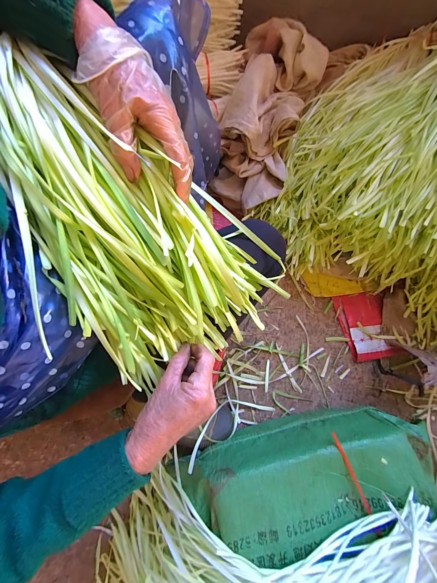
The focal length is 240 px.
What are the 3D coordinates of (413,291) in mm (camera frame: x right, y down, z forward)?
(441, 0, 544)

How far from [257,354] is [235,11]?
79.0 centimetres

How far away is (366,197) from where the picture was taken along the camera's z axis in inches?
17.09

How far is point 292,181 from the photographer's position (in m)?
0.531

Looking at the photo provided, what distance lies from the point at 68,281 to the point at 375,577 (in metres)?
0.521

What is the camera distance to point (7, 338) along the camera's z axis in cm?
20.9

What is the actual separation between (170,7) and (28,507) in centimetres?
53.1

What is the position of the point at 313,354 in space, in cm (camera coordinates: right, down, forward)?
(22.4, 15.0, 56.8)

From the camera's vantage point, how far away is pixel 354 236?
1.530ft

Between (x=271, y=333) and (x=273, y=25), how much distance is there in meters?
0.701

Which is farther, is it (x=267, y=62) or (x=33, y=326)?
(x=267, y=62)

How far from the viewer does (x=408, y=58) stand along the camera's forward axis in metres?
0.547

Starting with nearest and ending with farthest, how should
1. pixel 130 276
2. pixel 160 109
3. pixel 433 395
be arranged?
pixel 160 109
pixel 130 276
pixel 433 395

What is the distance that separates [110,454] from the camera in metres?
0.234

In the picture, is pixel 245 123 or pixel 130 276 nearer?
pixel 130 276

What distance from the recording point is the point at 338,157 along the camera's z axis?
0.484 metres

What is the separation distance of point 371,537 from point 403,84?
0.762 meters

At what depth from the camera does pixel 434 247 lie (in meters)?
0.433

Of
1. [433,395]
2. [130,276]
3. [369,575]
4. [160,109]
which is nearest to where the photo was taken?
[160,109]

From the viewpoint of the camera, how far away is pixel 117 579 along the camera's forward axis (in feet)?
1.410

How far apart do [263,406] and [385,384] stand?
28.5cm

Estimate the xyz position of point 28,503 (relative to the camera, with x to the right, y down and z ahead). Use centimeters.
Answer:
(-17.3, 19.3, 21.9)
